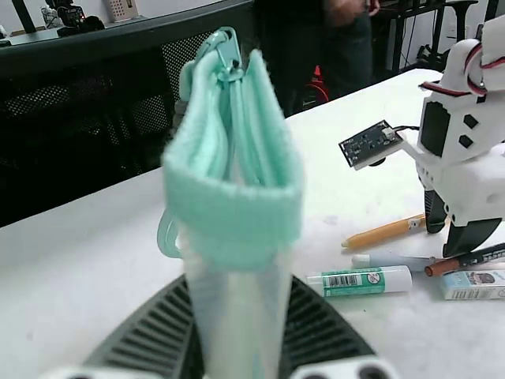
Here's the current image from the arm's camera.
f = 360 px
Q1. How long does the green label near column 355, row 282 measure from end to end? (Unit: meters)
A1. 0.047

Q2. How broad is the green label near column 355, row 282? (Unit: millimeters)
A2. 17

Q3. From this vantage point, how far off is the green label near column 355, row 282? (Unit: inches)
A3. 11.0

